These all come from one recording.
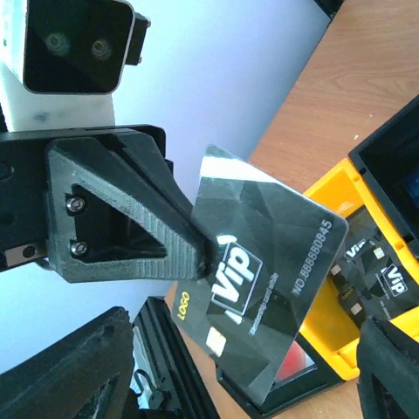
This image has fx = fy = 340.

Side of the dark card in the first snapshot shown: right.
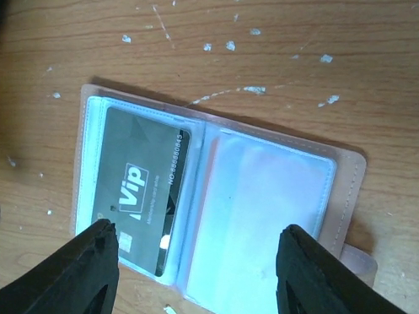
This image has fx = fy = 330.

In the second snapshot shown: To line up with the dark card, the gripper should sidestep left.
